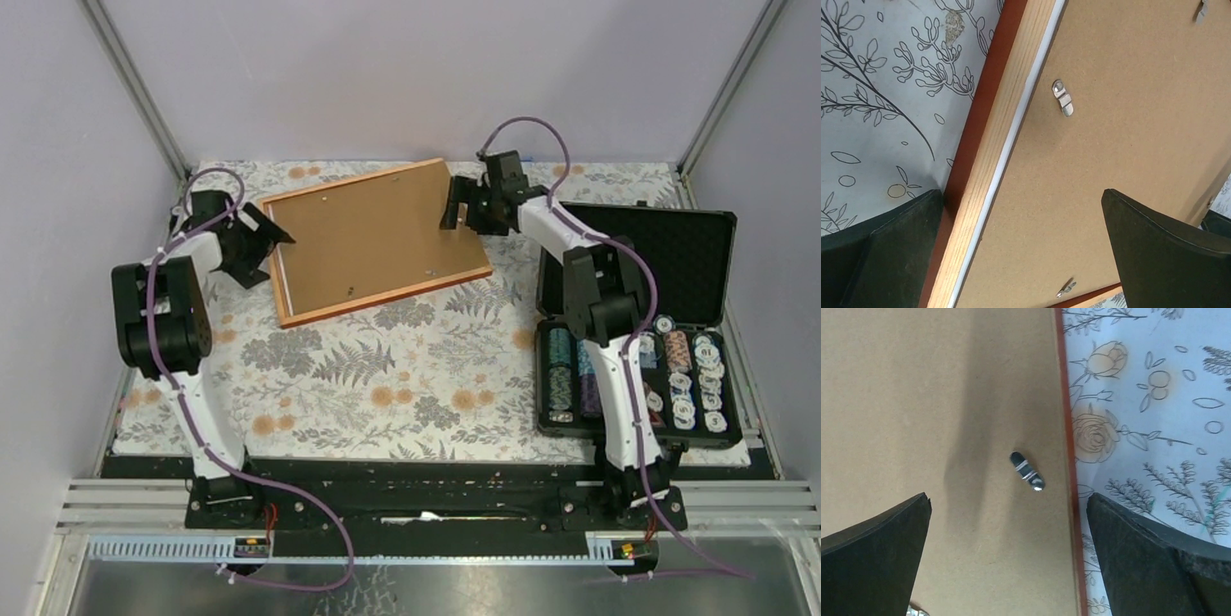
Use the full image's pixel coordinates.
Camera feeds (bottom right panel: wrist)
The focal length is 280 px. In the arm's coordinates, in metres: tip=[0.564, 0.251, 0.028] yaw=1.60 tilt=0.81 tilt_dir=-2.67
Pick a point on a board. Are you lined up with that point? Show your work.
Board: at (863, 404)
Spot straight below the gripper: (1017, 493)
Gap right in the picture ≈ -0.122 m
Gap up in the picture ≈ 0.055 m
Picture right, in the arm's axes = (cos(yaw), sin(yaw)) = (cos(1.60), sin(1.60)) = (-0.029, 1.000)
Picture up, in the arm's axes = (-sin(yaw), cos(yaw)) = (-1.000, -0.029)
Move = gap right · picture right + gap up · picture up = -0.122 · (-0.029, 1.000) + 0.055 · (-1.000, -0.029) = (-0.051, -0.124) m
New position = tip + move = (0.564, 0.251) + (-0.051, -0.124) = (0.513, 0.127) m
Distance to move = √((-0.051)² + (-0.124)²) = 0.134 m
Lined up (within 0.02 m)? 0.134 ≥ 0.02, so no
